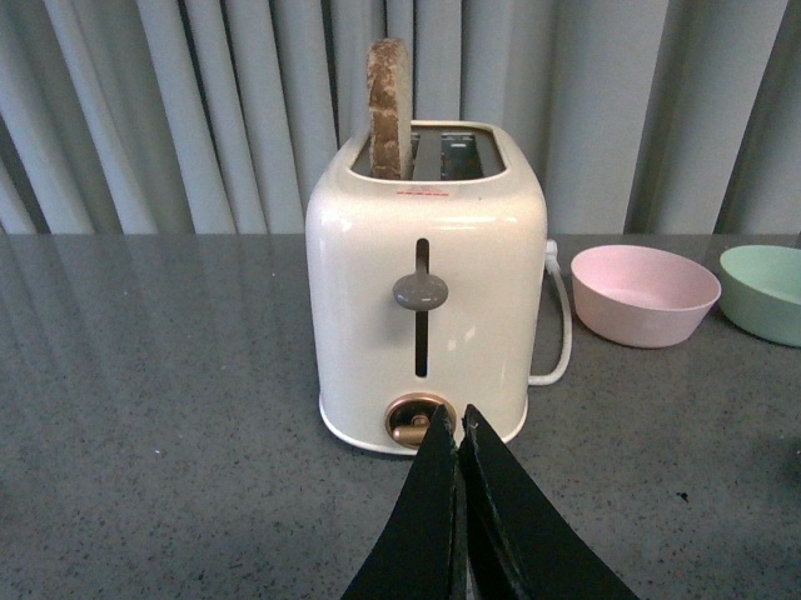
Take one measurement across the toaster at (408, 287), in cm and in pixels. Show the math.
Physical size ≈ 11.9 cm
Edge pixels: (309, 287), (540, 287)
Size in pixels = 540 - 309 = 231 px
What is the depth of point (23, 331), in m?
0.434
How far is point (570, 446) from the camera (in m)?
0.313
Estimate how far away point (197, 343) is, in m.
0.418
